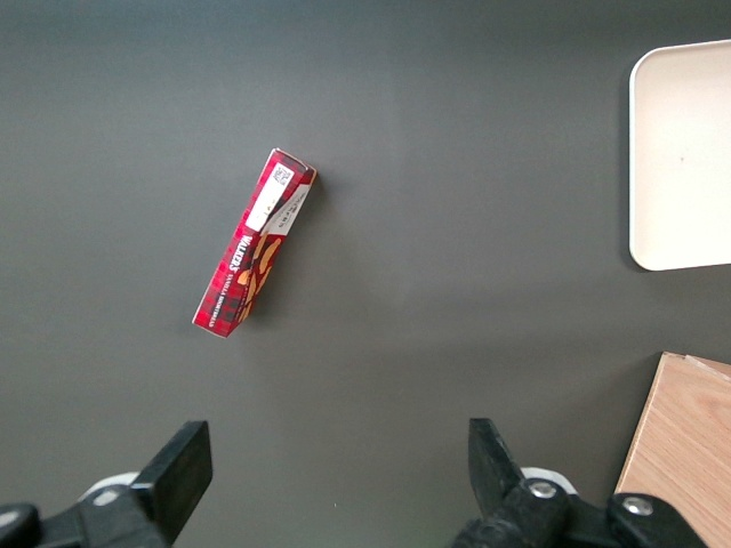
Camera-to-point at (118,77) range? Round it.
The distance between the lens and the point at (118,77) is 54 cm.

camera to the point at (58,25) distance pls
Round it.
From the viewpoint of this photo, the point at (58,25) is 53 cm away.

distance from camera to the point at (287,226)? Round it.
The camera sees the point at (287,226) at a depth of 53 cm.

